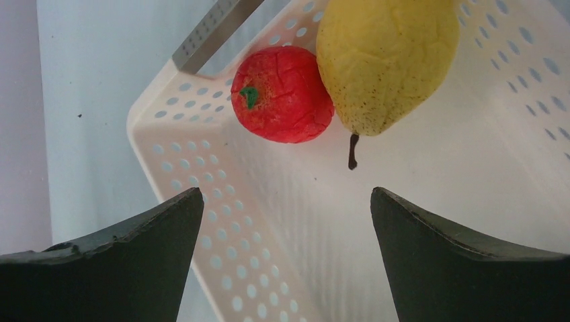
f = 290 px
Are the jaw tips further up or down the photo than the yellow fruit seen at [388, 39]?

Down.

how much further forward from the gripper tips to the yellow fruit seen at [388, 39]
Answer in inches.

1.6

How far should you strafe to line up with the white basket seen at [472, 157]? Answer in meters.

right: 0.113

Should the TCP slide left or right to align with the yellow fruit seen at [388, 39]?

right

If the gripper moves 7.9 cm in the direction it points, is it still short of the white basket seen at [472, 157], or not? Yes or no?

No.

